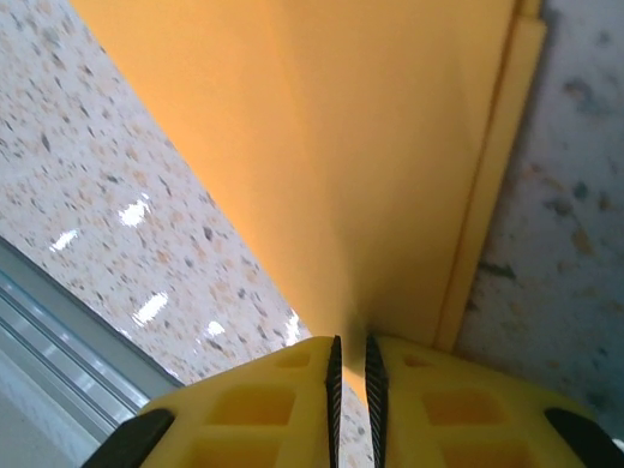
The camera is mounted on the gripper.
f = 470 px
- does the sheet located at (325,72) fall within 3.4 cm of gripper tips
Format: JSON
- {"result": false}
